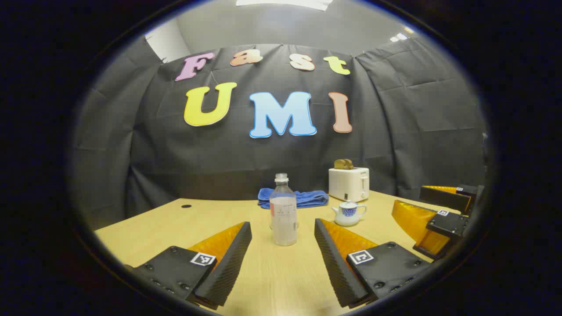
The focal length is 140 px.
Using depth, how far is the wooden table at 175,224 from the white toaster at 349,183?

~30.6 inches

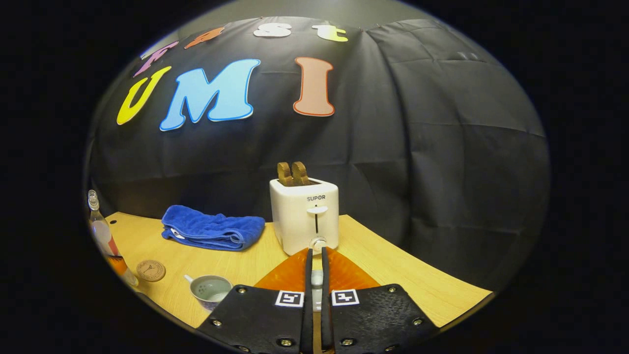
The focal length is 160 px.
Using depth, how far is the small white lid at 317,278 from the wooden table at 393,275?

~8.1 inches

